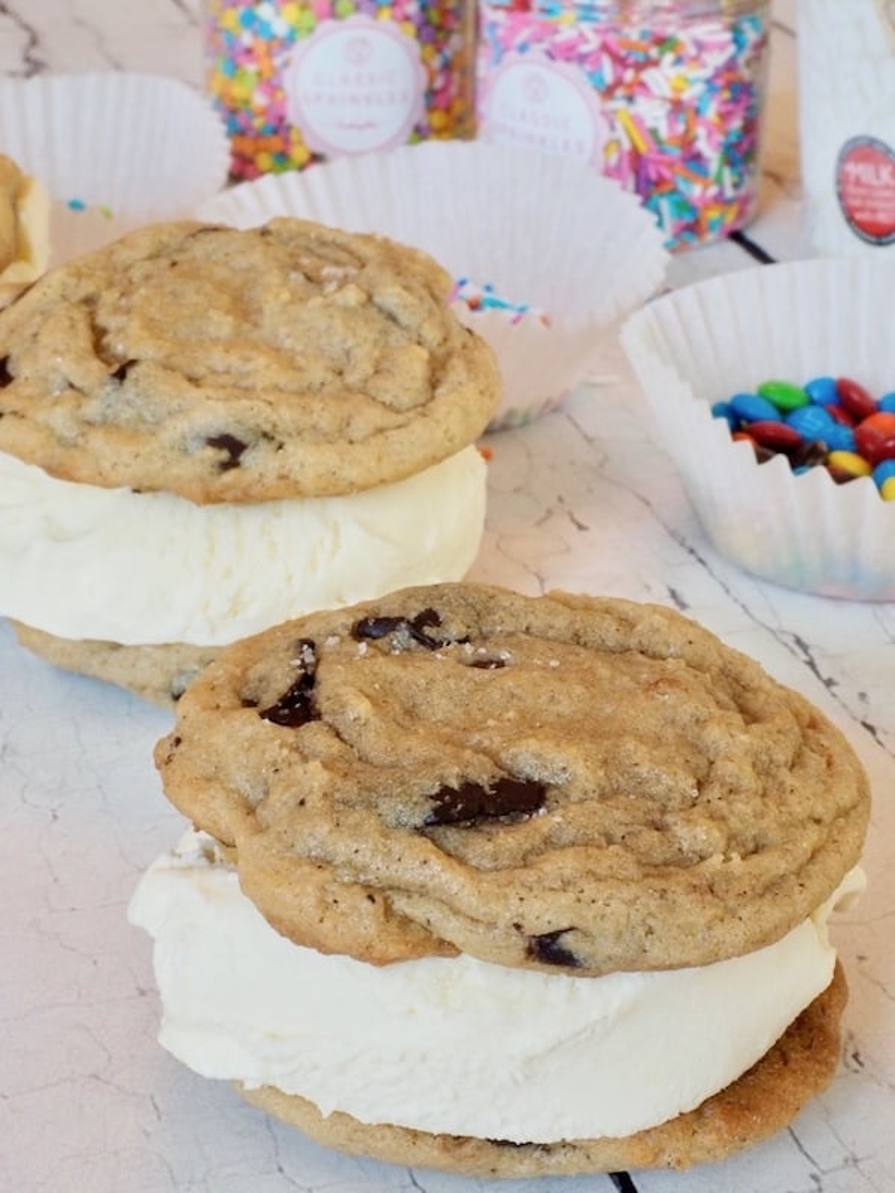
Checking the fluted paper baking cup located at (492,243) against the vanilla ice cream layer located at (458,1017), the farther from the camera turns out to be the fluted paper baking cup.
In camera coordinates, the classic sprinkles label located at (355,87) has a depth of 0.612 meters.
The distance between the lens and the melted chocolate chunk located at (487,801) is 0.354 meters.
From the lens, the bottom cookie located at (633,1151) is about 0.360 meters away.
